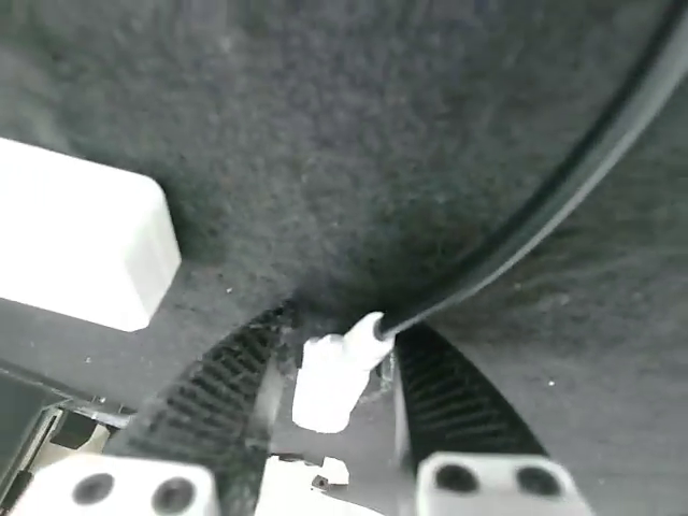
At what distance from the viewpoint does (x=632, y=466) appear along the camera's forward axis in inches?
6.41

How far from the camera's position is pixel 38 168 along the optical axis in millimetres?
93

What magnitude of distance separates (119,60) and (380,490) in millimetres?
278

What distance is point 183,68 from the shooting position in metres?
0.07

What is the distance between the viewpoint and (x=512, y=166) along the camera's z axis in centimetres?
7.2

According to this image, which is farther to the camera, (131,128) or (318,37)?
(131,128)

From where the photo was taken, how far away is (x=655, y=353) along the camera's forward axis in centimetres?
10.4

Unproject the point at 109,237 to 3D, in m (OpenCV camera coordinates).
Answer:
(-0.041, -0.002, 0.089)

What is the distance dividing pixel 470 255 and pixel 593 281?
0.074 ft

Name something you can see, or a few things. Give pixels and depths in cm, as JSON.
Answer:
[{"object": "small white plug", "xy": [330, 382], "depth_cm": 12.3}, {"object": "white socket block", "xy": [81, 248], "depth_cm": 9.0}]

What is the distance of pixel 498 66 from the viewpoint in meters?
0.06

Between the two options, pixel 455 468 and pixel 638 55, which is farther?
pixel 455 468

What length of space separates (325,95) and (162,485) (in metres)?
0.06

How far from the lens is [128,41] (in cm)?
6.8

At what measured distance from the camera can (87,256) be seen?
0.298ft

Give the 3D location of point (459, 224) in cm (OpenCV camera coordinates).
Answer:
(2.1, -0.5, 8.5)

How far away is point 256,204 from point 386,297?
3.7 cm
